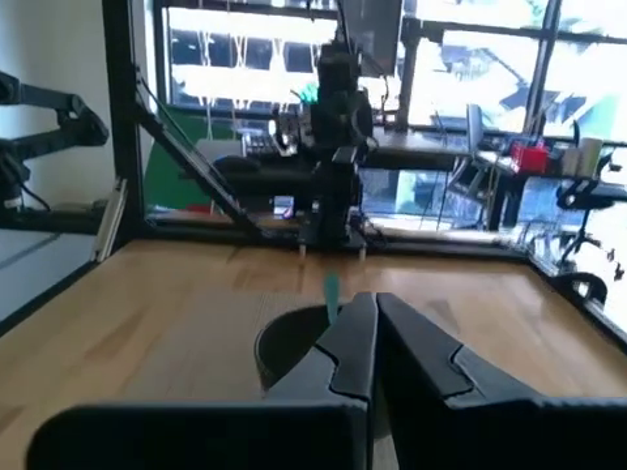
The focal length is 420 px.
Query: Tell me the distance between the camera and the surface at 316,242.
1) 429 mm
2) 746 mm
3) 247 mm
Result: 2
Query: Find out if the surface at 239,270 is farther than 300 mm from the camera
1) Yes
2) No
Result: 1
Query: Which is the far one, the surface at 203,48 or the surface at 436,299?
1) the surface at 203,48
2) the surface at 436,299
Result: 1
